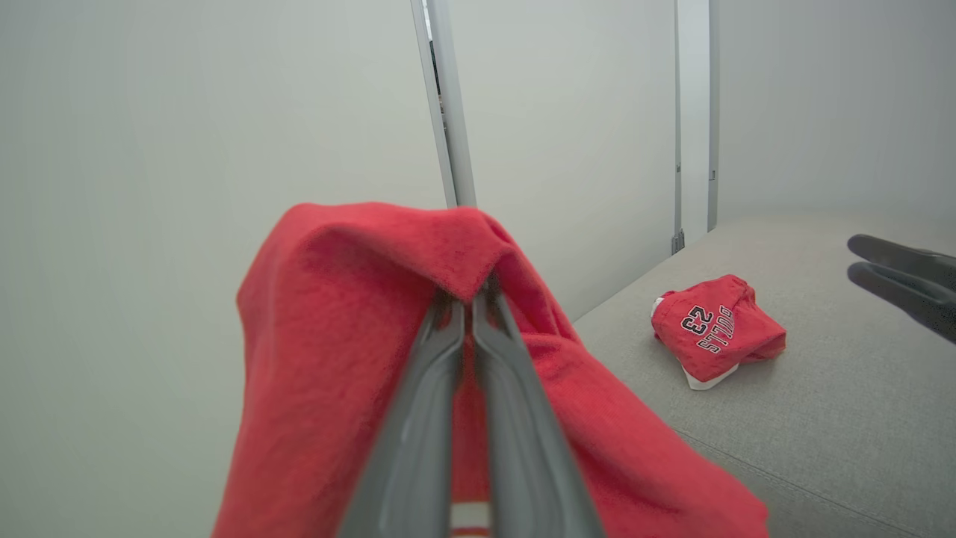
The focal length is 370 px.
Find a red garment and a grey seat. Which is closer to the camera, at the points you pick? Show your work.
Red garment: pixel (715, 329), depth ~ 44.3 cm
Grey seat: pixel (824, 423), depth ~ 36.8 cm
Compare the depths: 36.8 < 44.3
Answer: grey seat
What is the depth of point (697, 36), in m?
1.136
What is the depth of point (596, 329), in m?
0.636
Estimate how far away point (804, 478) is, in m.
0.336
